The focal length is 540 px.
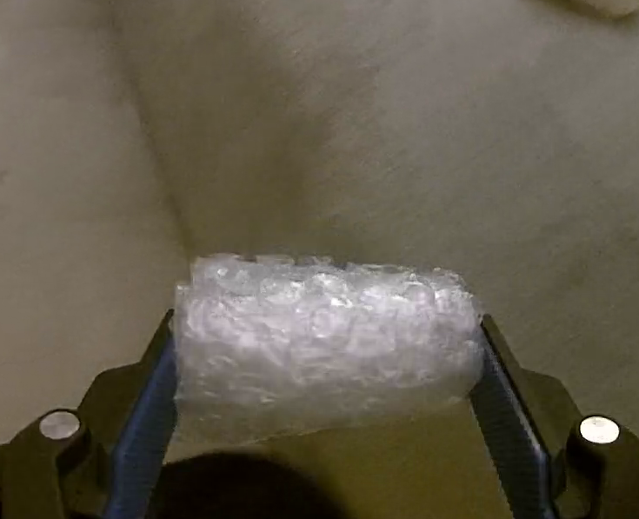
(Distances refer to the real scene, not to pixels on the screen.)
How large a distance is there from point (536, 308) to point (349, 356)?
0.074 m

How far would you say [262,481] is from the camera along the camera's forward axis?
25.2 centimetres

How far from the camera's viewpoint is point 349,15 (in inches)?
8.01

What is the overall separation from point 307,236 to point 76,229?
519 millimetres

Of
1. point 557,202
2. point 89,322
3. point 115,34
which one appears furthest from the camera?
point 115,34

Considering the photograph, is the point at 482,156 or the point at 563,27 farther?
the point at 563,27

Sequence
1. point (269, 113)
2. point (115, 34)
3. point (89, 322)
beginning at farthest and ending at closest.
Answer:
point (115, 34) > point (89, 322) > point (269, 113)

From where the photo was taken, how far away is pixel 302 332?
3.78 inches

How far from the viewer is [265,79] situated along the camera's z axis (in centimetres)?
22.5

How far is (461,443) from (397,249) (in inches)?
2.57

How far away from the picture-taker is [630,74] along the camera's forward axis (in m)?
0.179

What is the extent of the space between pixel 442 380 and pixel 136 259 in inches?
22.15

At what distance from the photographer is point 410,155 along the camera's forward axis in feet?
0.571

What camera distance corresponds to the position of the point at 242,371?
0.306ft

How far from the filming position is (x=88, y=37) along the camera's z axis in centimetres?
80.8

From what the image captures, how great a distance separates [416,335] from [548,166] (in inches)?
3.56

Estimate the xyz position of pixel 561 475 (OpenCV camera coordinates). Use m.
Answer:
(0.035, 0.033, 0.069)

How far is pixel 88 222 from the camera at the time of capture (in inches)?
24.87

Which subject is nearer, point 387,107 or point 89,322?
point 387,107

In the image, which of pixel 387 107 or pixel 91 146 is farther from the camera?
pixel 91 146

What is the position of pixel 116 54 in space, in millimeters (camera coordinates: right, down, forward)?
(-337, -329, 789)

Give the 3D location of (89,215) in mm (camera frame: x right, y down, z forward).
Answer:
(-293, -50, 636)

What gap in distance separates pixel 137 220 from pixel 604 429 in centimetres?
62.9
